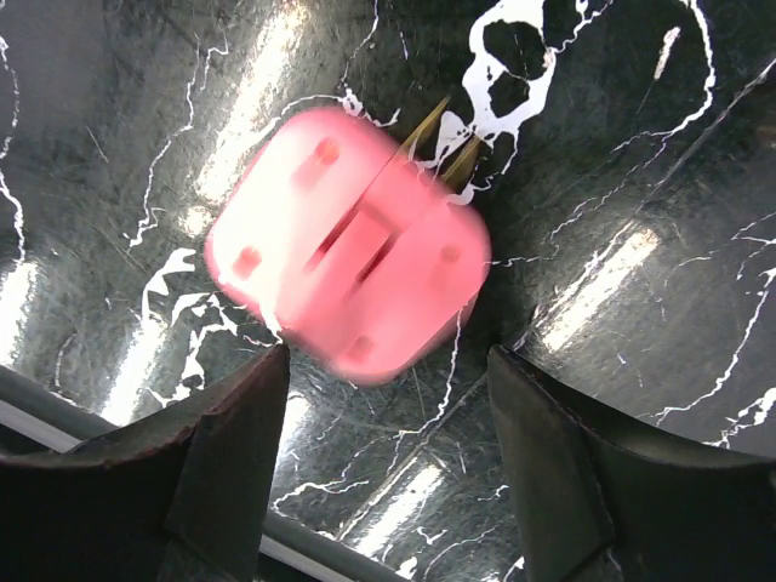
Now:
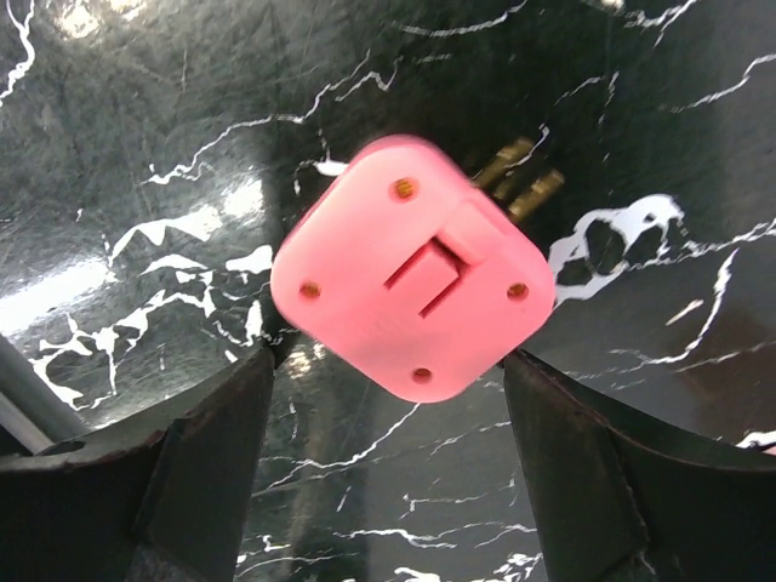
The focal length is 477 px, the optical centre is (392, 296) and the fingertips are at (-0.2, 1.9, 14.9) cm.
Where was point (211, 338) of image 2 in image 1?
[251, 353]
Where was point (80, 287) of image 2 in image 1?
[144, 363]
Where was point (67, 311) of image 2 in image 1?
[147, 386]
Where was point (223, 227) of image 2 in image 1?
[198, 250]
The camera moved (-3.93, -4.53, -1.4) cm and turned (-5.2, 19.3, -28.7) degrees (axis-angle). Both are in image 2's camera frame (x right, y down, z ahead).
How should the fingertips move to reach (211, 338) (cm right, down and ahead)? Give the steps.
In image 1: (251, 353)
Lens distortion: small
Corrected for the turn = (251, 353) rotated by (5.2, -19.3, 28.7) degrees = (54, 184)
Parallax in x = 54 - 211 = -157 px
Pixels from centre = 54 - 392 = -338 px
Depth = (focal length * move right - pixels from centre * move ahead) / parallax = (477 * (-3.93) - (-338) * (-1.4)) / (-157) = (-1874.61 - 473.2) / (-157) = -2347.81 / (-157) = 15.0 cm
Right of the camera = (x - centre x) * depth / focal length = (211 - 392) * 15.0 / 477 = -5.7 cm
Down from the camera = (y - centre y) * depth / focal length = (338 - 296) * 15.0 / 477 = 1.3 cm
From the fingertips = (right, down, depth) - fingertips = (-5.7, 1.3, 15.0) - (-0.2, 1.9, 14.9) = (-5.5, -0.6, 0.1) cm
If I closed now, would that point be between the fingertips? no
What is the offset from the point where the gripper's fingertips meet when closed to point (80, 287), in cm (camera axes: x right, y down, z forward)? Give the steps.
In image 1: (144, 363)
Lens distortion: small
Corrected for the turn = (144, 363) rotated by (5.2, -19.3, 28.7) degrees = (-101, 121)
Parallax in x = -101 - 80 = -181 px
Pixels from centre = -101 - 392 = -493 px
Depth = (focal length * move right - pixels from centre * move ahead) / parallax = (477 * (-3.93) - (-493) * (-1.4)) / (-181) = (-1874.61 - 690.2) / (-181) = -2564.81 / (-181) = 14.2 cm
Right of the camera ~ -9.5 cm
Down from the camera ~ -0.2 cm
From the fingertips = (right, down, depth) - fingertips = (-9.5, -0.2, 14.2) - (-0.2, 1.9, 14.9) = (-9.3, -2.1, -0.7) cm
If I closed now, would that point be between the fingertips? no
